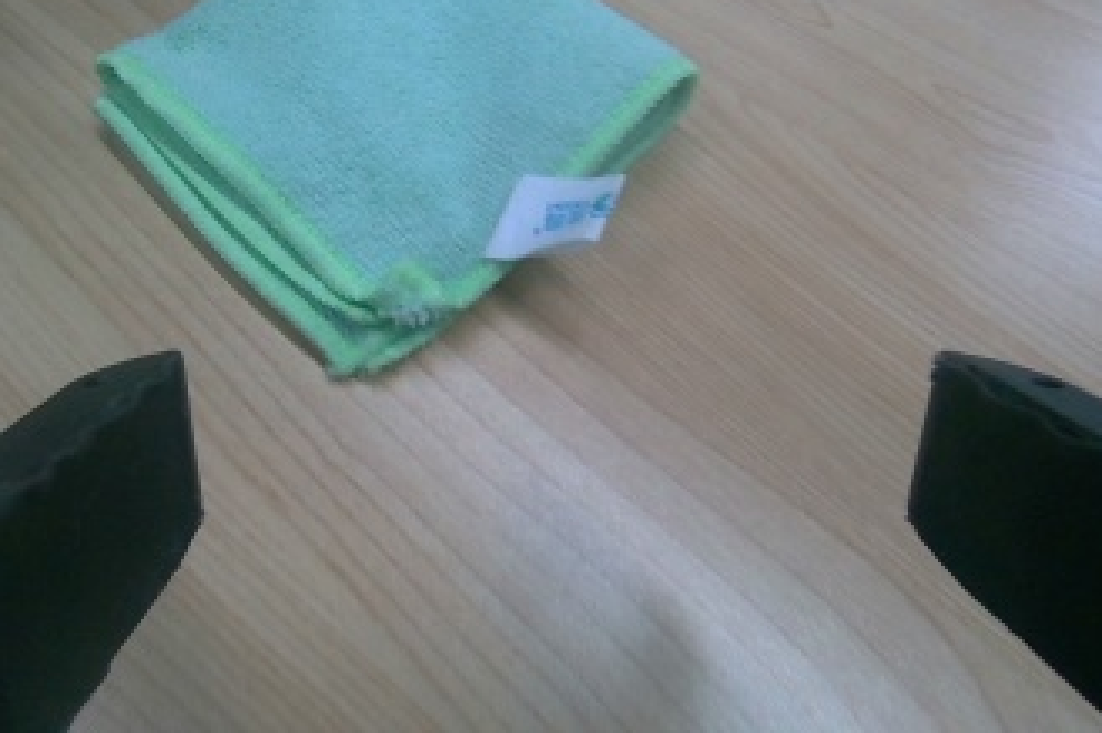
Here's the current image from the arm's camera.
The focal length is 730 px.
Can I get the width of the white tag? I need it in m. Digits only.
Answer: 0.026
